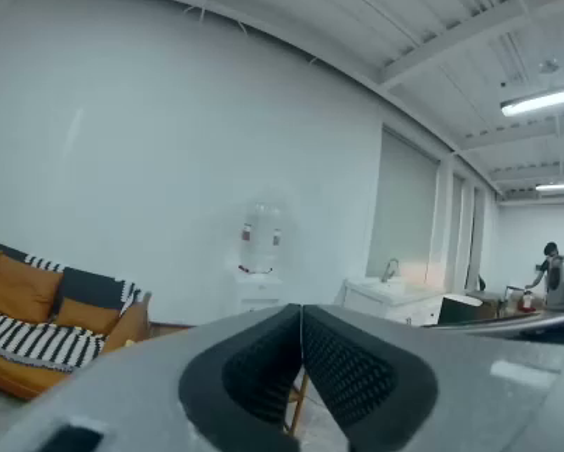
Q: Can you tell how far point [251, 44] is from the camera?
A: 1.43 m
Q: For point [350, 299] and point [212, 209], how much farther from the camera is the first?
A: 0.39 m
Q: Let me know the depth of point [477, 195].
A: 3.49 m
